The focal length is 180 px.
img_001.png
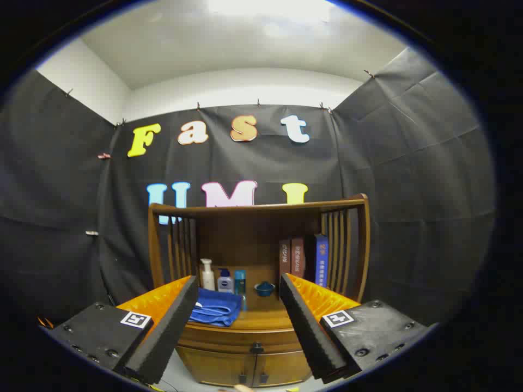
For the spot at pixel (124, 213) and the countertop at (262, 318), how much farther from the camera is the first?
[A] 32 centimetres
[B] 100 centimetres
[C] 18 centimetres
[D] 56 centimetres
D
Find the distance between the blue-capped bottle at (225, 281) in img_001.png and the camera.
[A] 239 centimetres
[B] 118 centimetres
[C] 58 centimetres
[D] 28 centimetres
C
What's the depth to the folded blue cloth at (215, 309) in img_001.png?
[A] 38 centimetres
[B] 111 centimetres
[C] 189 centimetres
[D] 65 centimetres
A
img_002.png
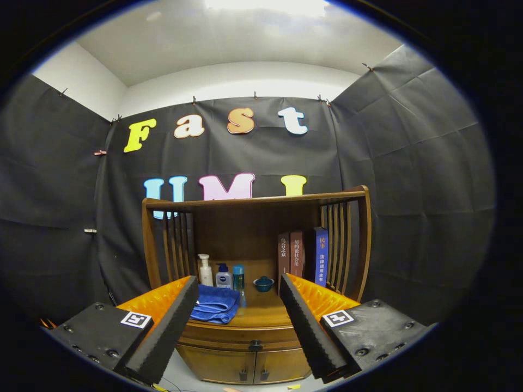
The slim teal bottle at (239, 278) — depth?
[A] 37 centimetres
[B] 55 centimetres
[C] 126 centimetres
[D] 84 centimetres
B
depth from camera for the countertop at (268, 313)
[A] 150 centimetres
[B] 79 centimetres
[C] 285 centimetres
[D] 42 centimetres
D
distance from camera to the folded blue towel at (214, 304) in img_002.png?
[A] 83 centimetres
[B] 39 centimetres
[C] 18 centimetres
B
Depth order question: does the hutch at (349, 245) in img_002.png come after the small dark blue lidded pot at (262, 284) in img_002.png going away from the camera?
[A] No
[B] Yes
A
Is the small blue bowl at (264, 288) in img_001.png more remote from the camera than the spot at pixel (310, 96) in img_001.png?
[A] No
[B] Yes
A
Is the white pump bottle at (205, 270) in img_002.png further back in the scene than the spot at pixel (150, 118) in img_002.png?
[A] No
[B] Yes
A
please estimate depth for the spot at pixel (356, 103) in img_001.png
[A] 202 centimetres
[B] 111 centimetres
B
